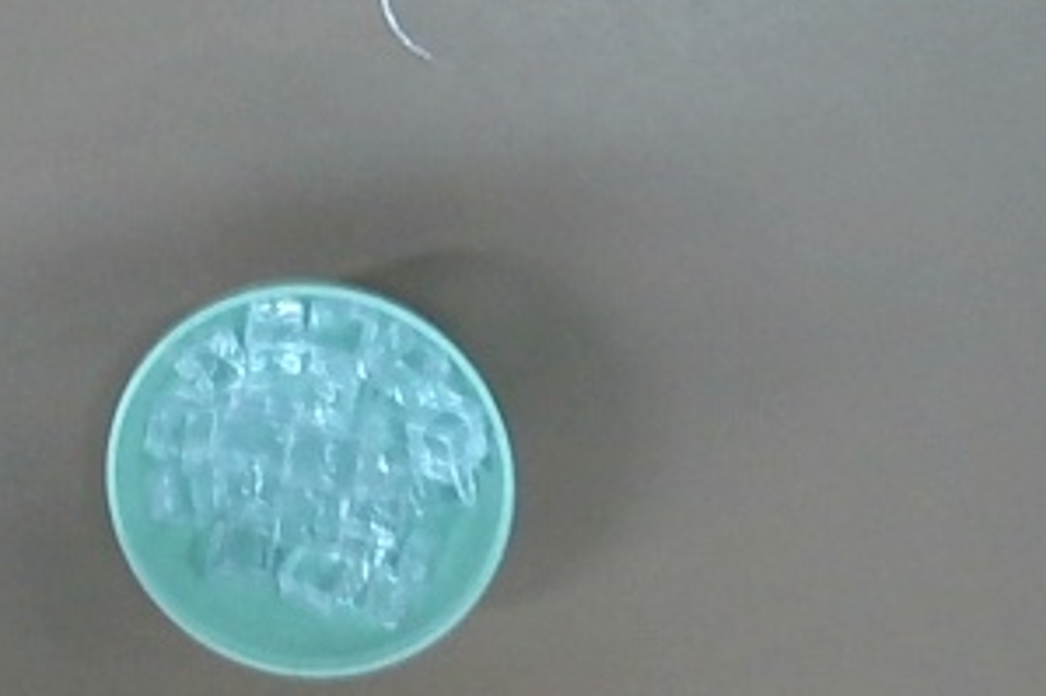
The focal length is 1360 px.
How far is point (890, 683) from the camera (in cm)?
50.6
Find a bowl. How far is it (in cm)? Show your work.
Pixel: (145, 554)
Edges: (106, 480), (516, 480)
Apparent size = 516 - 106 = 410 px
Real size ≈ 13.5 cm
Distance = focal length * real size / apparent size = 1360 * 13.5 / 410 = 44.8 cm
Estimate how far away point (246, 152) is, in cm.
46.7
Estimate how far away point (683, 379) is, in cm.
48.1
